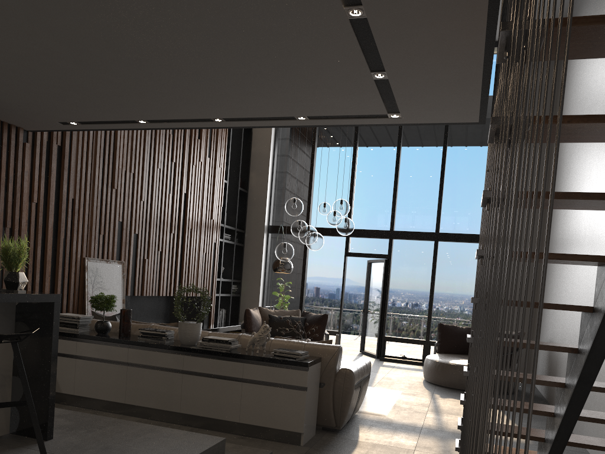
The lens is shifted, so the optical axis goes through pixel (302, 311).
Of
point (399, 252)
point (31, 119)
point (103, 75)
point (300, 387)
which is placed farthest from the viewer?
point (399, 252)

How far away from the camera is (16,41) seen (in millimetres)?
3101

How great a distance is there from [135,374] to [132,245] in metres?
2.70

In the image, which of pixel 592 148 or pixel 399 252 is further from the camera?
pixel 399 252

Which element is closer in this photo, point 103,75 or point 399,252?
point 103,75

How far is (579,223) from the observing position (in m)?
6.13

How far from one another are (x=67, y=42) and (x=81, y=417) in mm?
2477

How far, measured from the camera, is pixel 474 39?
266 centimetres

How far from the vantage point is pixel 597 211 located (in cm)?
528

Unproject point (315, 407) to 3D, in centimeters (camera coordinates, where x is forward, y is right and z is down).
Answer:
(454, 11, 84)

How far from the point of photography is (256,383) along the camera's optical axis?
439cm

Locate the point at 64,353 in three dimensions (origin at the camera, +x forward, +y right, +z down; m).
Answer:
(4.96, -2.28, 0.41)

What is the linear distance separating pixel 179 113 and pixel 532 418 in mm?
4957

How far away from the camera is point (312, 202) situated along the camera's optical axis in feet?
34.7

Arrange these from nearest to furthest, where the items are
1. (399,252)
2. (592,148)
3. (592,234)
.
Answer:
(592,234), (592,148), (399,252)

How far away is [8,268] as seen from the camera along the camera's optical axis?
3044mm

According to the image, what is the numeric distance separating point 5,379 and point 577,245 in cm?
598

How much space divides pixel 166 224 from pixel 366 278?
4.73m

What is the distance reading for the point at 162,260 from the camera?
760 cm

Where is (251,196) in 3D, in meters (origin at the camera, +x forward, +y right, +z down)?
(10.67, -1.05, -2.37)

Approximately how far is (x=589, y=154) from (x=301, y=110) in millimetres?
3867

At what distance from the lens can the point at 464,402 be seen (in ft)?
10.9

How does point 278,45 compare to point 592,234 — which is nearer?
point 278,45
